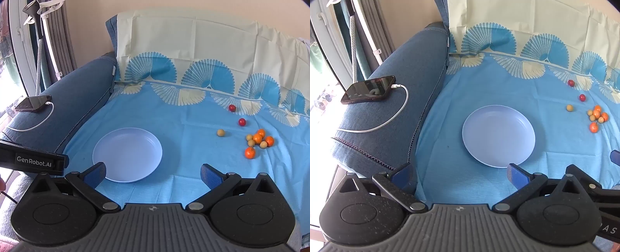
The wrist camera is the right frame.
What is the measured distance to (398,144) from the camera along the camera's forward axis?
0.300m

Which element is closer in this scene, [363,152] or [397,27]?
[363,152]

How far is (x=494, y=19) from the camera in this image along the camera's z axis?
19.29 inches

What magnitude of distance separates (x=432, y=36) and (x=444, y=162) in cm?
52.4

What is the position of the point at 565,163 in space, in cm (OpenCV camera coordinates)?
(29.5, 9.5, 32.2)

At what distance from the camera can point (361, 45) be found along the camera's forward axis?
21.89 inches

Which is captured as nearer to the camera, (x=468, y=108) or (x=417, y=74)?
(x=417, y=74)

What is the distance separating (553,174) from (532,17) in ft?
2.116

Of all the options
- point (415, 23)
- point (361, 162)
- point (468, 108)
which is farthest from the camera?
point (415, 23)

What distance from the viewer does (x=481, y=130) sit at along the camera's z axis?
1.306 ft

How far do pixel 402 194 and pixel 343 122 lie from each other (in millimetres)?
294

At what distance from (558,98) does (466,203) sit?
1.621 feet

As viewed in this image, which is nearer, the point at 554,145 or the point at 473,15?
the point at 554,145

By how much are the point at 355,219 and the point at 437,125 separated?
1.287 feet

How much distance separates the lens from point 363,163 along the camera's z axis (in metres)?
0.220

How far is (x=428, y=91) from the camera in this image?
445 millimetres

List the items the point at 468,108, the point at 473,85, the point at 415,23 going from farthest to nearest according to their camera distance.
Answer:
the point at 415,23 > the point at 473,85 > the point at 468,108

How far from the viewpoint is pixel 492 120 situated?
0.416 metres

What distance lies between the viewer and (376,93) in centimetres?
27.8

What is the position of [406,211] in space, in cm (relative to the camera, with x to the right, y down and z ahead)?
(-2.6, 3.9, 5.7)

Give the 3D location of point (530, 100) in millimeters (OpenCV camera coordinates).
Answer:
(246, -103, 464)

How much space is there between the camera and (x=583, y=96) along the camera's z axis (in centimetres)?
43.0

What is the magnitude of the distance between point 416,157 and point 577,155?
47.6 centimetres
